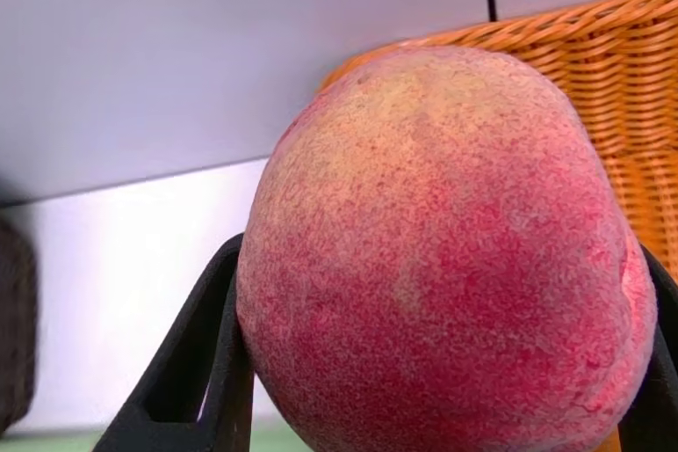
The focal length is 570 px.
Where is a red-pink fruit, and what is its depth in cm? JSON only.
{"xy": [446, 296], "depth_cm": 7.4}
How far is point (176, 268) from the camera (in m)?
0.368
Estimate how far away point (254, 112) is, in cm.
31.9
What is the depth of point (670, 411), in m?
0.083
